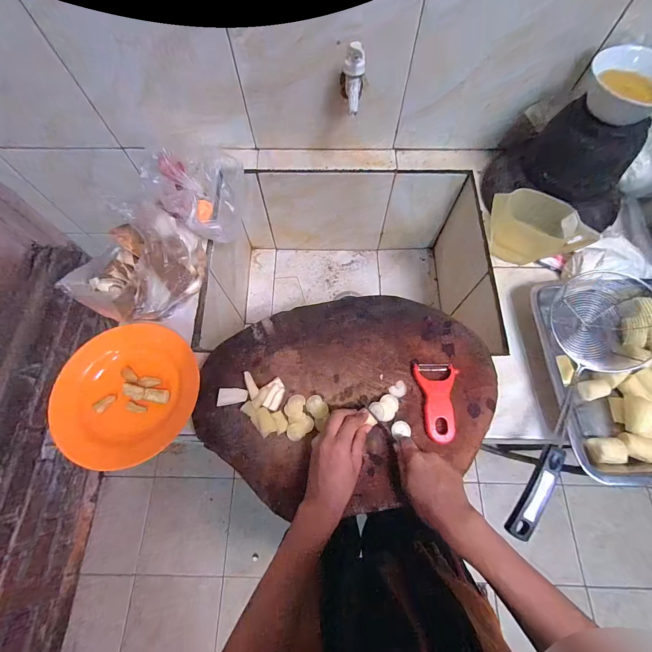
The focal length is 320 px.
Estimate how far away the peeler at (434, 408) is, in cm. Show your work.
Edge pixels: (437, 364), (434, 442)
Actual size ≈ 11.4 cm
Apparent size = √((437 − 434)² + (442 − 364)²) = 78 px
Depth = focal length × actual size ÷ apparent size = 320 × 11.4 ÷ 78 = 46.8 cm
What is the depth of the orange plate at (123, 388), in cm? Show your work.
Edge pixels: (49, 397), (197, 397)
Actual size ≈ 22.2 cm
Apparent size = 197 − 49 = 148 px
Depth = focal length × actual size ÷ apparent size = 320 × 22.2 ÷ 148 = 48.0 cm
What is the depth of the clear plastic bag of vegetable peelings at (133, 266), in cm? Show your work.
Edge pixels: (97, 313), (187, 228)
Actual size ≈ 19.2 cm
Apparent size = √((187 − 97)² + (313 − 228)²) = 124 px
Depth = focal length × actual size ÷ apparent size = 320 × 19.2 ÷ 124 = 49.5 cm
